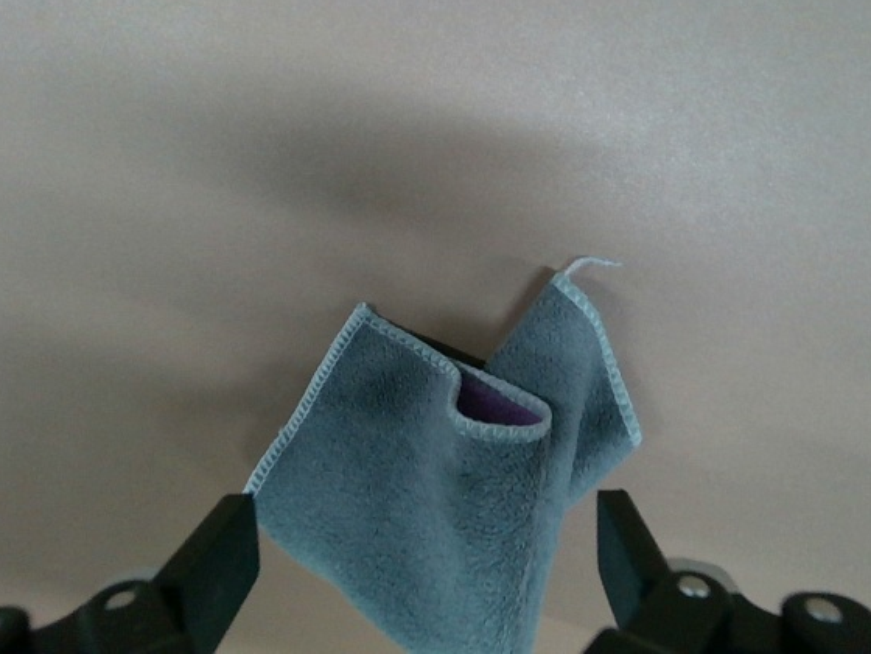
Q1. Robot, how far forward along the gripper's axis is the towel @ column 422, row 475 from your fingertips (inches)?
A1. Approx. 2.2 inches

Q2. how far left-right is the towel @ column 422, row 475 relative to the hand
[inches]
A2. Left by 0.2 inches

